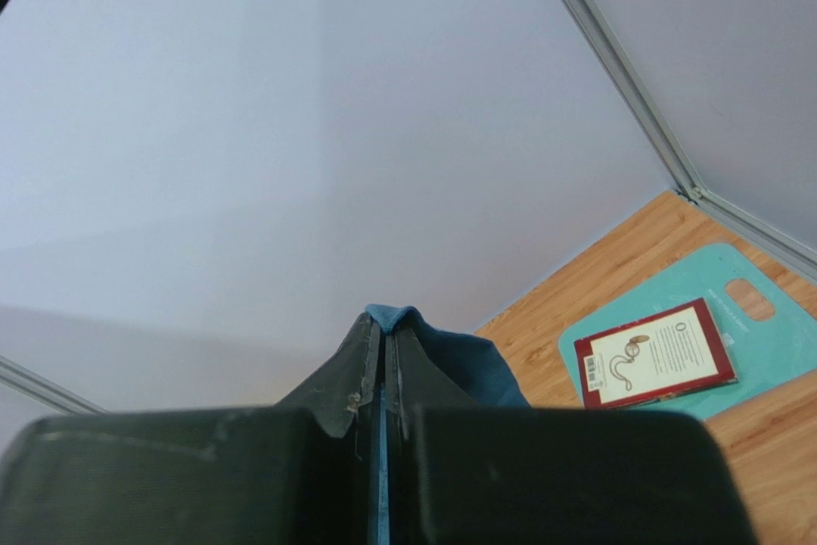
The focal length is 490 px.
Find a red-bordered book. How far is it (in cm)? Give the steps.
Pixel: (657, 358)
Edge pixels: (581, 385), (721, 338)
Apparent size = sqrt((721 - 581)^2 + (385 - 338)^2) = 148 px
True size: about 19.6 cm
Depth = focal length * true size / apparent size = 490 * 19.6 / 148 = 64.9 cm
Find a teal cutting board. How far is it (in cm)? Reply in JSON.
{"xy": [778, 347], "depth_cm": 59.9}
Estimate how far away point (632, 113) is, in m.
0.822
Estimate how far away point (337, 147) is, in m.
0.806
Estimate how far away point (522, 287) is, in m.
0.987
